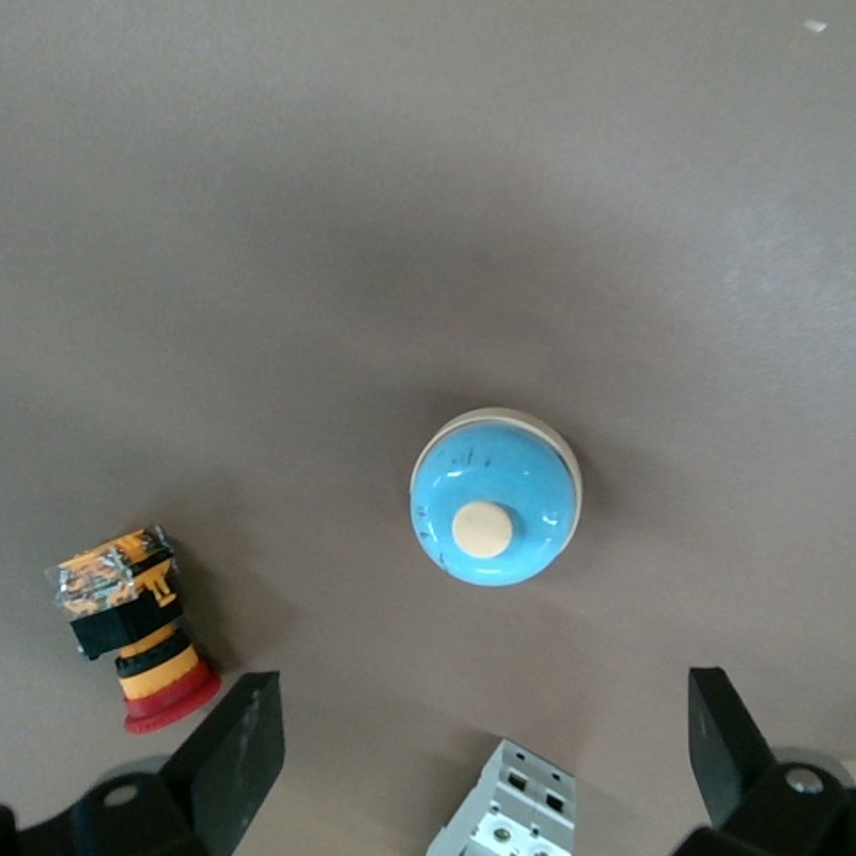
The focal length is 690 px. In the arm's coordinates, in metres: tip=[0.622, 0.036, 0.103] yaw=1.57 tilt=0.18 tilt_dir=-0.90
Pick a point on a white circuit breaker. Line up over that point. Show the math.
White circuit breaker: pixel (519, 812)
Spot straight below the gripper: (525, 558)
Error right in the picture ≈ -0.003 m
Error up in the picture ≈ -0.106 m
Picture right, in the arm's axes = (cos(yaw), sin(yaw)) = (cos(1.57), sin(1.57)) = (0.001, 1.000)
Picture up, in the arm's axes = (-sin(yaw), cos(yaw)) = (-1.000, 0.001)
Move = error right * picture right + error up * picture up = -0.003 * (0.001, 1.000) + (-0.106) * (-1.000, 0.001) = (0.106, -0.003) m
Target = tip + move = (0.622, 0.036) + (0.106, -0.003) = (0.728, 0.033) m
Length of the move = sqrt(0.106^2 + (-0.003)^2) = 0.106 m
Lined up to begin with (within 0.02 m)? 0.106 >= 0.02, so no
